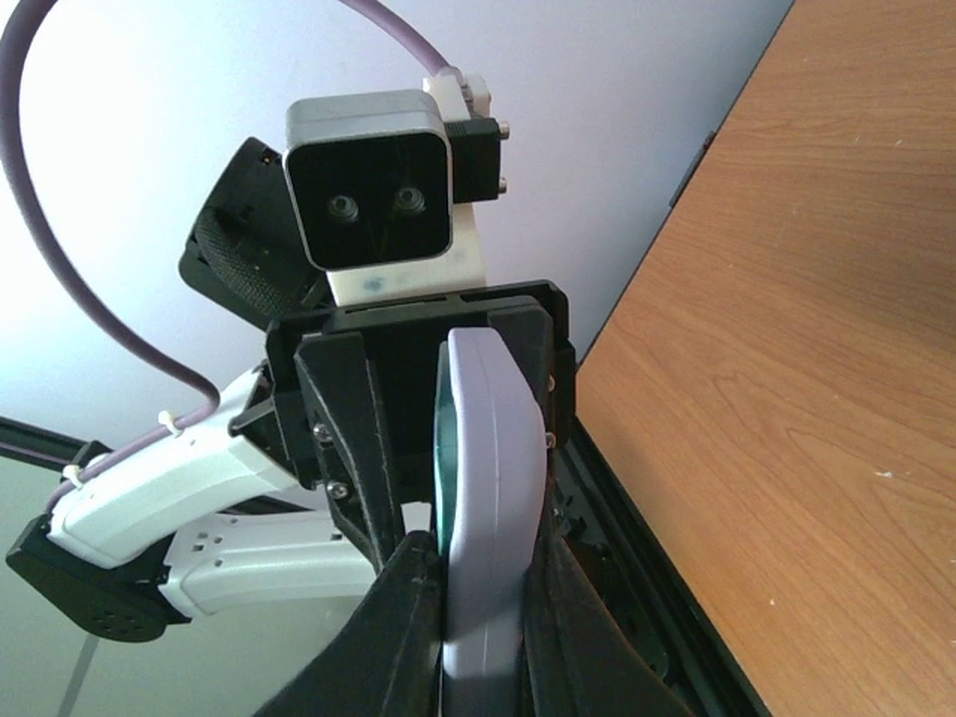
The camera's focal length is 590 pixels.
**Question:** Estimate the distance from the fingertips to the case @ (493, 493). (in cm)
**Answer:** 3 cm.

